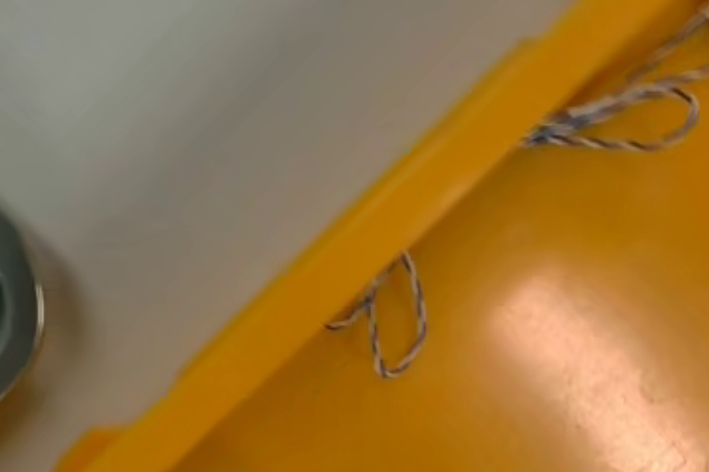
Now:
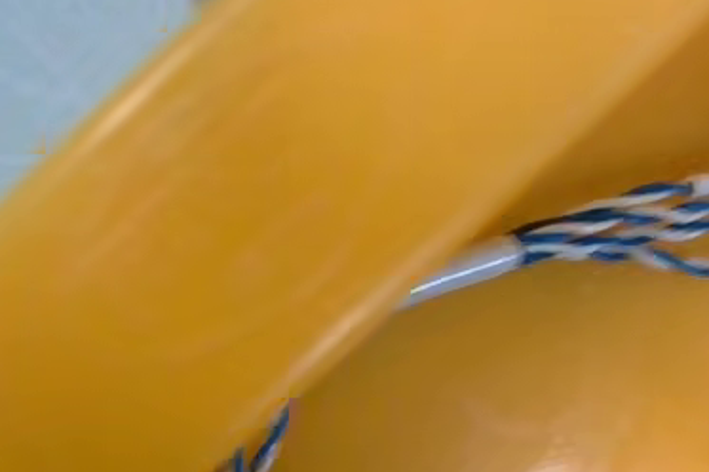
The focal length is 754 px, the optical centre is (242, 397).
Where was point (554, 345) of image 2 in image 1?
[515, 181]
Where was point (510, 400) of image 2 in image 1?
[497, 205]
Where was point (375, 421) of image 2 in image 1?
[443, 215]
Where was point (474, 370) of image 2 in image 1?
[483, 193]
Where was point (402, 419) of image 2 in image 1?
[453, 214]
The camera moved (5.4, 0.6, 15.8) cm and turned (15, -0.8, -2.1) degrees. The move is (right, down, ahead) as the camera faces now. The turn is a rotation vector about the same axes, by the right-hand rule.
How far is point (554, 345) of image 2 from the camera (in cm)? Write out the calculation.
Same point in image 1: (515, 181)
Lens distortion: small
With the camera's turn undone = (515, 181) rotated by (-15, 0.8, 2.1) degrees = (521, 393)
Parallax in y = 393 - 345 = 48 px
Pixels from centre = 393 - 397 = -4 px
Depth = (focal length * move down - pixels from centre * move ahead) / parallax = (754 * 0.6 - (-4) * 15.8) / 48 = (452.4 - (-63.2)) / 48 = 515.6 / 48 = 10.7 cm
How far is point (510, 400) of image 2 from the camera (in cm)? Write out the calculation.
Same point in image 1: (497, 205)
Lens distortion: small
With the camera's turn undone = (497, 205) rotated by (-15, 0.8, 2.1) degrees = (504, 415)
Parallax in y = 415 - 400 = 15 px
Pixels from centre = 415 - 397 = 18 px
Depth = (focal length * move down - pixels from centre * move ahead) / parallax = (754 * 0.6 - 18 * 15.8) / 15 = (452.4 - 284.4) / 15 = 168 / 15 = 11.2 cm
